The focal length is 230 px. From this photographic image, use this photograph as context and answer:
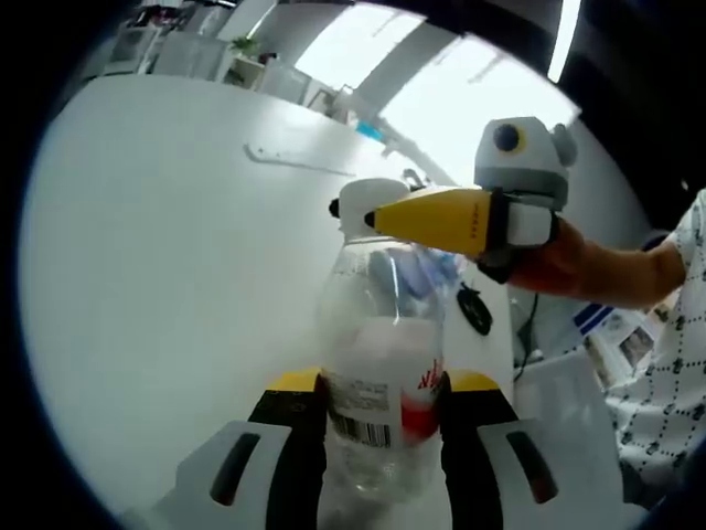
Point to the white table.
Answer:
(166, 287)

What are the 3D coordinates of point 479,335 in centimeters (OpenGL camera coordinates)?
(19.7, -12.1, -40.0)

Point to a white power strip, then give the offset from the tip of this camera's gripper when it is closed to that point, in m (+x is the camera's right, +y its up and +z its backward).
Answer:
[296, 162], offset (-0.144, 0.251, -0.262)

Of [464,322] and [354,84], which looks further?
[354,84]

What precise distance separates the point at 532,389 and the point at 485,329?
0.17 m

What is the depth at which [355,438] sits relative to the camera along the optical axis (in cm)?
8.1

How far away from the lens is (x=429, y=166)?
241.6 cm

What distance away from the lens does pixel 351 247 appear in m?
0.10

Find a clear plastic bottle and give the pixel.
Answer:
(381, 331)

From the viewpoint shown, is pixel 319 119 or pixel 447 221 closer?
pixel 447 221

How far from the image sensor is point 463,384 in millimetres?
86

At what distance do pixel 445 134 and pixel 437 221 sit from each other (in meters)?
2.76

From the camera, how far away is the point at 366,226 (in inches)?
3.67

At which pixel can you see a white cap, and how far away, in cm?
(359, 204), 9.3 cm

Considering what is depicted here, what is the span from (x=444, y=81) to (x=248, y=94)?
100.41 inches

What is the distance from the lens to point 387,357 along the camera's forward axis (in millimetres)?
78

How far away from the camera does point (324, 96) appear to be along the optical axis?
237.1 centimetres

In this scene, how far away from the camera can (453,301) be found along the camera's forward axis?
419 mm

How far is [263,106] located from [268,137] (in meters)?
0.28

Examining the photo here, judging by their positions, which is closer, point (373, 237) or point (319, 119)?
point (373, 237)

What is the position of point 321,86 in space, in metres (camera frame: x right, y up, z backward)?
(-0.791, 2.720, -2.609)
